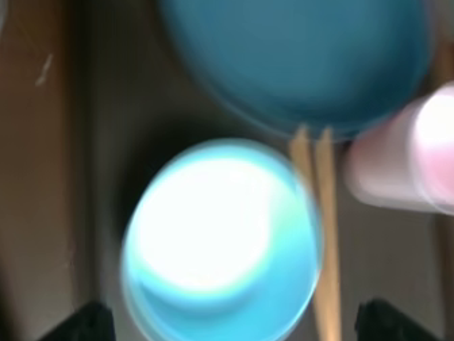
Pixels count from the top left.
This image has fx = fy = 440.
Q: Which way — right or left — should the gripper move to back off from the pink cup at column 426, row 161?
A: left
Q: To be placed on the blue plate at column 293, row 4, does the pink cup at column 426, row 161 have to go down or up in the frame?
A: up
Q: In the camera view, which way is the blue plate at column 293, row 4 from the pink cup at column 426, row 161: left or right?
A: left
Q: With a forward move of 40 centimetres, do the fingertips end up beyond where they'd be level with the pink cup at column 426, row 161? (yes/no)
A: Yes
